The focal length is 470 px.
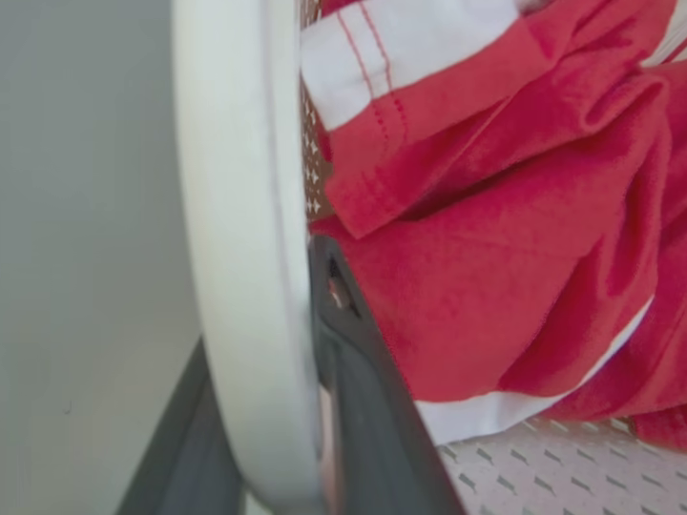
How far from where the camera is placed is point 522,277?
0.123 meters

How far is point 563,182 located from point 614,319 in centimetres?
4.3

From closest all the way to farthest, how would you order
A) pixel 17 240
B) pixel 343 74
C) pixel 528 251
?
pixel 343 74
pixel 528 251
pixel 17 240

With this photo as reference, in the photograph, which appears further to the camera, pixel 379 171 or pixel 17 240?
pixel 17 240

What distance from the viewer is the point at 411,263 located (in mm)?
124

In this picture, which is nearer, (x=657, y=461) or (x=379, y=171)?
(x=379, y=171)

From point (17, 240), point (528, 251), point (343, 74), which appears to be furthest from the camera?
point (17, 240)

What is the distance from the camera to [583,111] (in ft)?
0.316

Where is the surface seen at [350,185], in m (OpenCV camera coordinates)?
(0.001, -0.016, 0.101)

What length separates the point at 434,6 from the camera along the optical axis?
0.272 feet

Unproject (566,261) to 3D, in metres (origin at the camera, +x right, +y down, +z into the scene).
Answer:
(0.053, 0.001, 0.121)

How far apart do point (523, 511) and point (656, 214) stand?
0.088 metres

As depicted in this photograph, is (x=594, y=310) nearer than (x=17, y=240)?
Yes

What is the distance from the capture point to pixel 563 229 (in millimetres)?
115

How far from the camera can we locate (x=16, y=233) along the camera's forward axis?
7.72 inches

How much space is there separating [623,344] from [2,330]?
0.801 ft

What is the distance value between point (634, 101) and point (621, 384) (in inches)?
3.38

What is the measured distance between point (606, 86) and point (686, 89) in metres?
0.077

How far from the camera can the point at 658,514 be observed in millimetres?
137

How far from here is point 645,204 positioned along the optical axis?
0.407ft

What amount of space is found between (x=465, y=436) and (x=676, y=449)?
6.4 centimetres

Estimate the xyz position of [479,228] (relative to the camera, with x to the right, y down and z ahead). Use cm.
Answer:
(3.3, -0.7, 11.9)

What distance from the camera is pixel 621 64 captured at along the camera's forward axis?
0.102m
